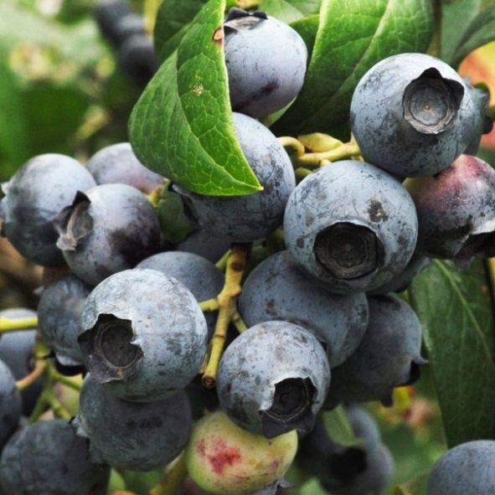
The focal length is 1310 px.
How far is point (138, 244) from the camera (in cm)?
17.3
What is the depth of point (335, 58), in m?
0.18
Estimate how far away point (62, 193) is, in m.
0.18
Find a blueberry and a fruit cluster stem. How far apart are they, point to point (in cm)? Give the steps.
Blueberry: pixel (414, 116), depth ≈ 15.5 cm
Fruit cluster stem: pixel (226, 309), depth ≈ 16.3 cm
Offset in the image plane ≈ 3.2 cm
Depth offset = 16.3 - 15.5 = 0.8 cm
Straight-line distance = √(offset in the image plane² + depth offset²) = √(3.2² + 0.8²) = 3.3 cm
